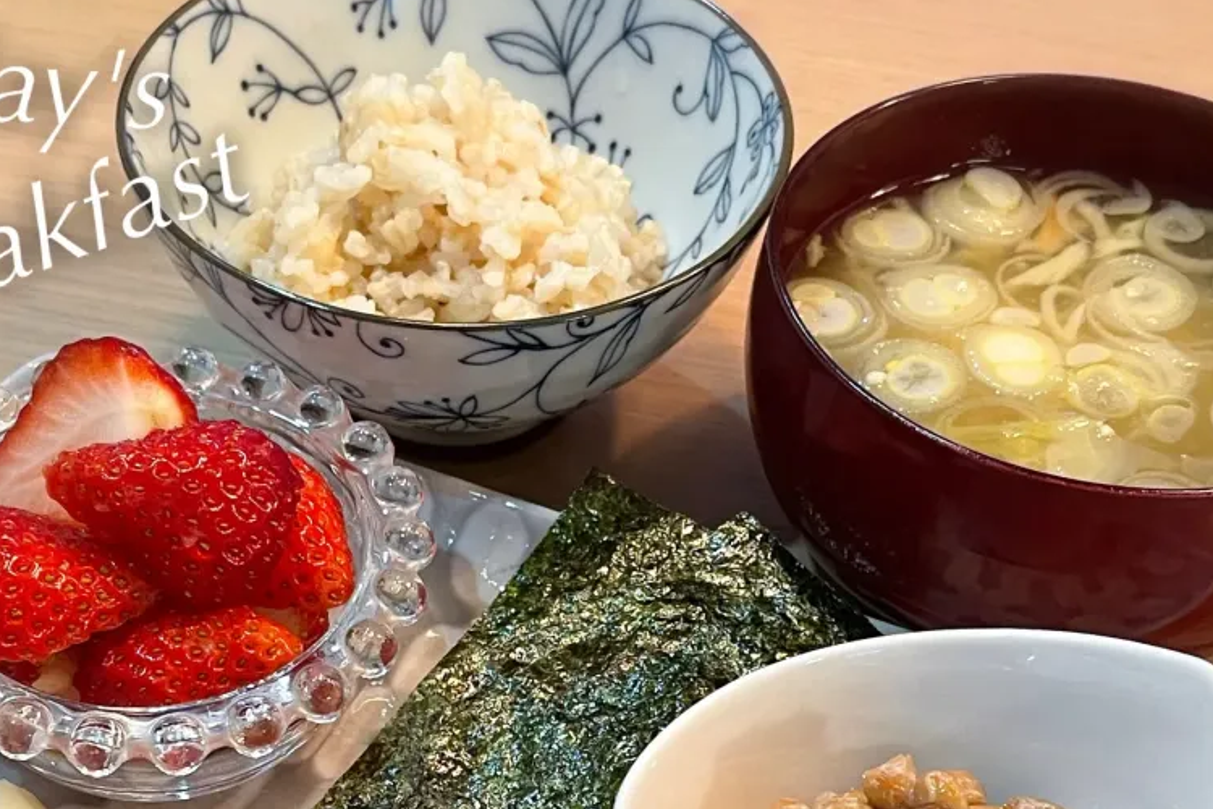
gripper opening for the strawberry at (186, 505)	1 inch.
